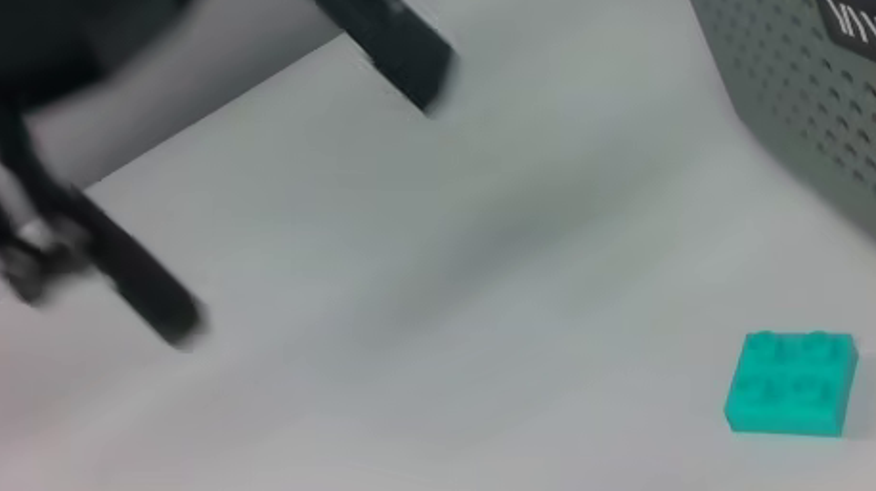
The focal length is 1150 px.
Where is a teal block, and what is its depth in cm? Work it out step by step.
Position in the image: (792, 381)
Endpoints: (733, 379), (849, 386)
Apparent size = √((849 - 733)² + (386 - 379)²) = 116 px
True size ≈ 3.2 cm
Depth = focal length × true size / apparent size = 1150 × 3.2 / 116 = 31.7 cm
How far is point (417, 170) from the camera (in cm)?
53.7
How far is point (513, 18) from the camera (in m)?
0.613
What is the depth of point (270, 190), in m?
0.586
